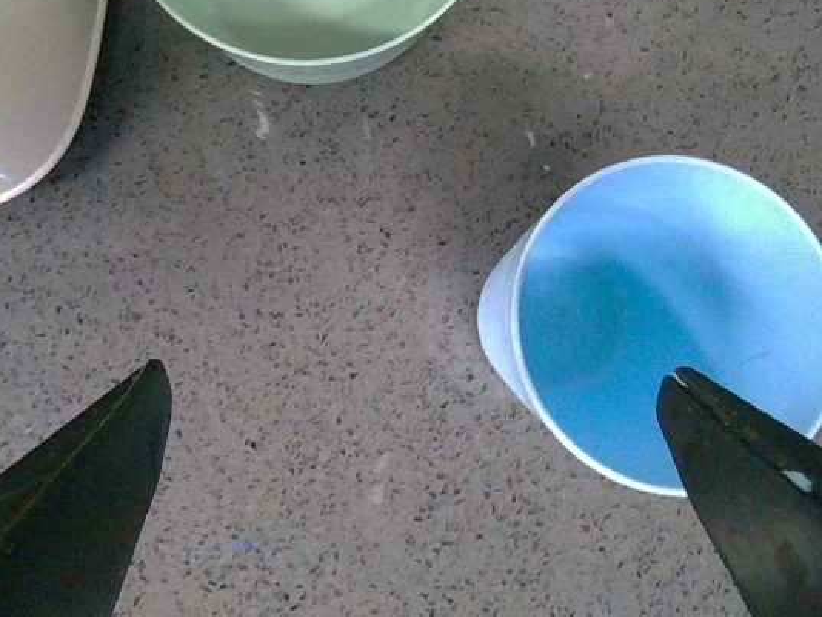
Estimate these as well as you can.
sideways offset of the cup near column 758, row 310 from fingertips (millimetres): right 93
gripper approach distance the cup near column 758, row 310 (millimetres): 49
